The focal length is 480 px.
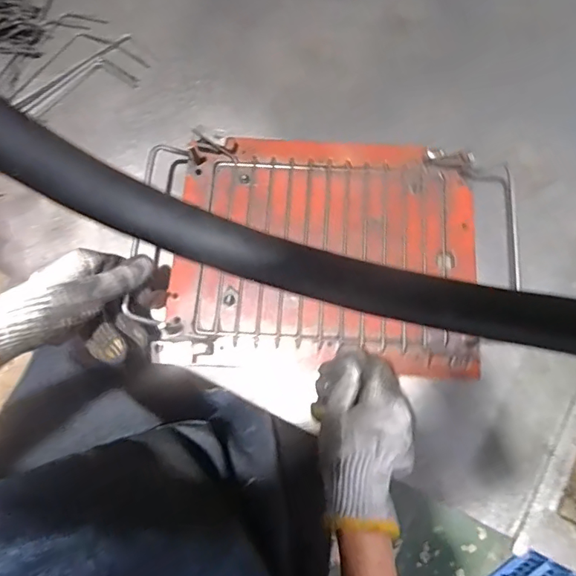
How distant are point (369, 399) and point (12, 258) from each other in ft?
1.302

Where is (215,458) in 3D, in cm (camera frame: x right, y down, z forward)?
(-8.1, 19.6, 57.3)

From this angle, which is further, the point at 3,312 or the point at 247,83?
the point at 247,83

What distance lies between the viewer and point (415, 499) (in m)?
1.064

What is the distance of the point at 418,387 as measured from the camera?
0.464 metres

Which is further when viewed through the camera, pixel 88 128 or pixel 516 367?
pixel 88 128

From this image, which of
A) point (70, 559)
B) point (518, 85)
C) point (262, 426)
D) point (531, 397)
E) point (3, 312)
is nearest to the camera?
point (70, 559)

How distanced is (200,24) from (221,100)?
4.67 inches

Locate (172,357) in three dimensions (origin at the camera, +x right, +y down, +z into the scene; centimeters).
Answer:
(-10.4, 6.3, 45.1)

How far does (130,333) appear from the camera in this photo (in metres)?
0.451

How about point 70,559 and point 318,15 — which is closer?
point 70,559

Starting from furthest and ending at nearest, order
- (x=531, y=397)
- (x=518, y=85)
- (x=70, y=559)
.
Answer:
(x=518, y=85), (x=531, y=397), (x=70, y=559)

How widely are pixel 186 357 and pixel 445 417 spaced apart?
0.248 m

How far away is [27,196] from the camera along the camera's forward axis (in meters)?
0.535

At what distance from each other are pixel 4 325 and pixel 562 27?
2.133 feet

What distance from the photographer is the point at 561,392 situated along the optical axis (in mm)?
436

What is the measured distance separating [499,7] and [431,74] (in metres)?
0.119

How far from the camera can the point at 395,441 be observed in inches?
15.10

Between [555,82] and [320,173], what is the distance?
0.298m

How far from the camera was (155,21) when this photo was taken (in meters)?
0.585

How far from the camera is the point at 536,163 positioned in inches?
19.75

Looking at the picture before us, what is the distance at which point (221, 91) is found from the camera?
55.1cm

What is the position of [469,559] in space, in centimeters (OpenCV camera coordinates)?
(38.5, 57.1, 102.2)
